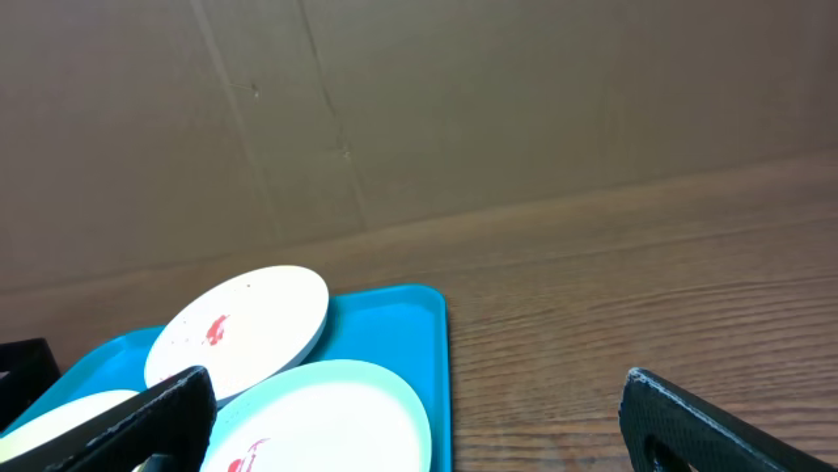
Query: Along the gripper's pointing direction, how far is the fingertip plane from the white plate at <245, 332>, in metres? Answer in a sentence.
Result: Along the gripper's pointing direction, the white plate at <245, 332> lies ahead of the fingertips by 0.294 m.
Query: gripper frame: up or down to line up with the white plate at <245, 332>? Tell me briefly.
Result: It's down.
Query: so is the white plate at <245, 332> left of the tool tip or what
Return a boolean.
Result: true
